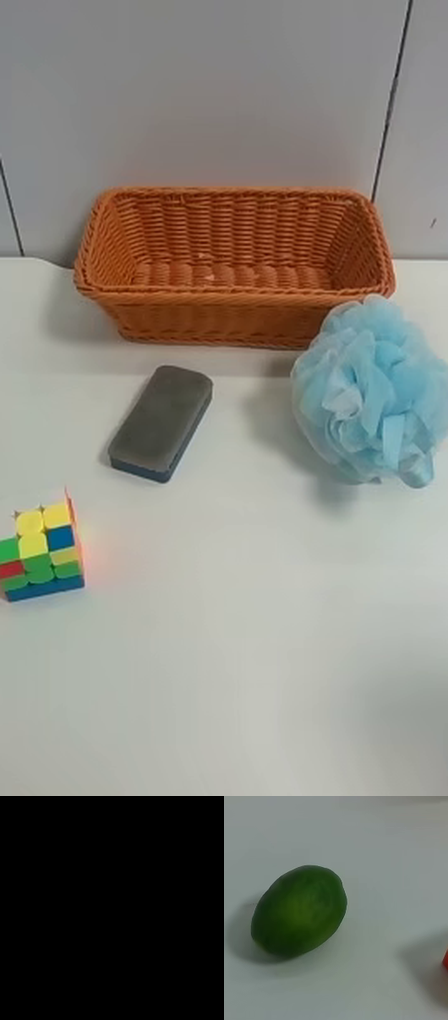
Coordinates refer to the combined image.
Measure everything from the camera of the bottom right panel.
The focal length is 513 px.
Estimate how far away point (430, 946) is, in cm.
36.0
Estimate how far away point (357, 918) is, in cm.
37.6
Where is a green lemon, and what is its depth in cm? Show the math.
Location: (300, 909)
Opposite edges: (266, 952), (333, 872)
Size in pixels = √((333 - 266)² + (952 - 872)²) = 104 px
Actual size ≈ 6.8 cm
Distance = focal length · actual size / size in pixels = 513 · 6.8 / 104 = 33.5 cm
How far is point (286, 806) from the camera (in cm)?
44.0
